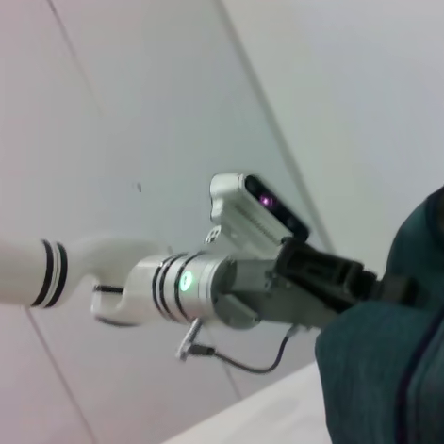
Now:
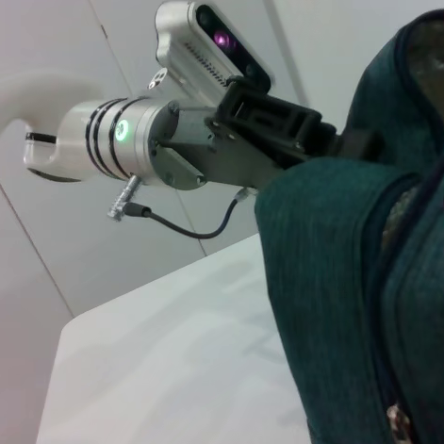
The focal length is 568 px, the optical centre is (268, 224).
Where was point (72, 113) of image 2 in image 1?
[138, 268]
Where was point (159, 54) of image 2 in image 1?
[214, 215]
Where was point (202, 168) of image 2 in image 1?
[258, 310]
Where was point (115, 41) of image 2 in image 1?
[151, 196]
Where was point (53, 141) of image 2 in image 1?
[120, 292]
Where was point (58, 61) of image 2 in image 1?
[99, 216]
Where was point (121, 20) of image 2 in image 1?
[156, 177]
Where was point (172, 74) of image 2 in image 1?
[224, 230]
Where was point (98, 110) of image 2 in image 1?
[162, 265]
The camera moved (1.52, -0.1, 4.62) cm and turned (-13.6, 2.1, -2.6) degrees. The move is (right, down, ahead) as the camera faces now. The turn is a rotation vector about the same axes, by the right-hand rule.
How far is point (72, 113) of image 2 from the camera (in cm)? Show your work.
In image 1: (138, 268)
Lens distortion: small
Corrected for the turn = (138, 268) rotated by (13.6, -2.1, 2.6) degrees = (115, 126)
Shift in x = 115 - 72 = 43 px
Pixels from centre = 115 - 268 = -153 px
Depth = (focal length * move right - pixels from centre * move ahead) / shift = (568 * 1.52 - (-153) * 4.62) / 43 = (863.36 - (-706.86)) / 43 = 1570.22 / 43 = 36.5 cm
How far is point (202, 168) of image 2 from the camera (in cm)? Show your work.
In image 1: (258, 310)
Lens distortion: small
Corrected for the turn = (258, 310) rotated by (13.6, -2.1, 2.6) degrees = (236, 173)
Shift in x = 236 - 202 = 34 px
Pixels from centre = 236 - 268 = -32 px
Depth = (focal length * move right - pixels from centre * move ahead) / shift = (568 * 1.52 - (-32) * 4.62) / 34 = (863.36 - (-147.84)) / 34 = 1011.2 / 34 = 29.7 cm
